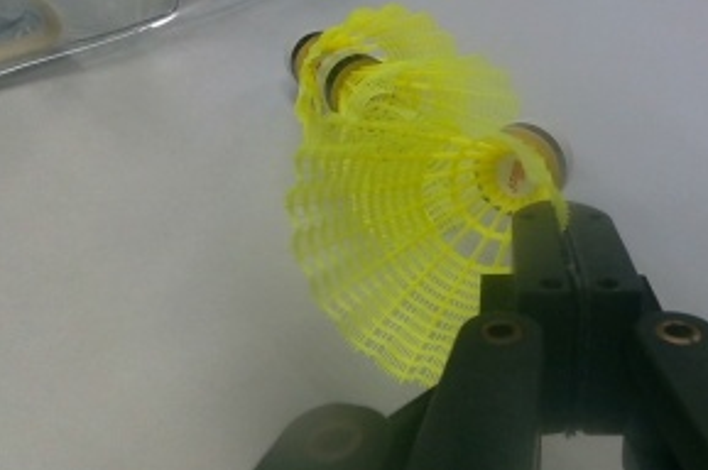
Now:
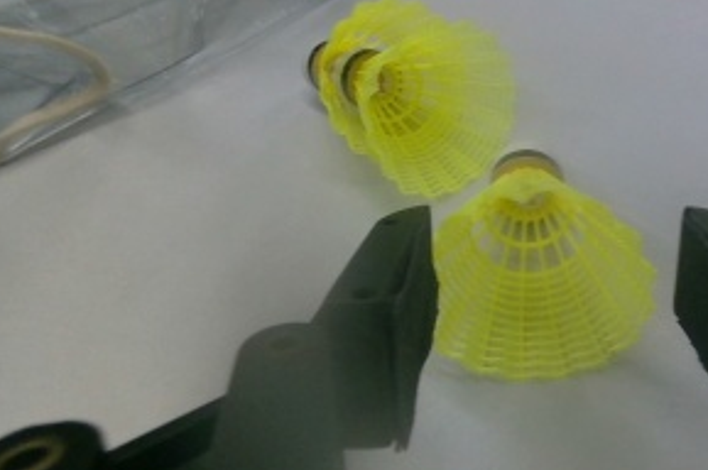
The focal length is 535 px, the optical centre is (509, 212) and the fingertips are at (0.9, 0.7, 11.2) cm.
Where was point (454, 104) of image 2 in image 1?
[445, 128]
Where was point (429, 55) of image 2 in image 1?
[429, 76]
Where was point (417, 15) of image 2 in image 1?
[422, 29]
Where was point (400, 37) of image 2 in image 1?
[399, 45]
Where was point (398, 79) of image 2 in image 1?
[389, 96]
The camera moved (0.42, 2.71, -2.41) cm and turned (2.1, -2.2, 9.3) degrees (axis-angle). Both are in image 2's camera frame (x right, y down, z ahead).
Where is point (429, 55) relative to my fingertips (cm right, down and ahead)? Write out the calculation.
In image 1: (429, 76)
Lens distortion: small
Without the rotation = (429, 76) rotated by (-2.1, 2.2, -9.3) degrees = (431, 110)
Parallax in y = 110 - 55 = 55 px
Pixels from centre = 110 - 212 = -102 px
Depth = (focal length * move down - pixels from centre * move ahead) / parallax = (535 * 2.71 - (-102) * (-2.41)) / 55 = (1449.85 - 245.82) / 55 = 1204.03 / 55 = 21.9 cm
Right of the camera = (x - centre x) * depth / focal length = (429 - 509) * 21.9 / 535 = -3.3 cm
Down from the camera = (y - centre y) * depth / focal length = (55 - 212) * 21.9 / 535 = -6.4 cm
Offset = (right, down, depth) - fingertips = (-3.3, -6.4, 21.9) - (0.9, 0.7, 11.2) = (-4.2, -7.1, 10.7) cm
Would closing now pinch that exact spot? no
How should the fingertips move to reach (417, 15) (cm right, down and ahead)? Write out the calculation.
In image 1: (422, 29)
Lens distortion: small
Without the rotation = (422, 29) rotated by (-2.1, 2.2, -9.3) degrees = (417, 66)
Parallax in y = 66 - 15 = 51 px
Pixels from centre = 66 - 212 = -146 px
Depth = (focal length * move down - pixels from centre * move ahead) / parallax = (535 * 2.71 - (-146) * (-2.41)) / 51 = (1449.85 - 351.86) / 51 = 1097.99 / 51 = 21.5 cm
Right of the camera = (x - centre x) * depth / focal length = (417 - 509) * 21.5 / 535 = -3.7 cm
Down from the camera = (y - centre y) * depth / focal length = (15 - 212) * 21.5 / 535 = -7.9 cm
Offset = (right, down, depth) - fingertips = (-3.7, -7.9, 21.5) - (0.9, 0.7, 11.2) = (-4.6, -8.6, 10.3) cm
Would closing now pinch that exact spot? no
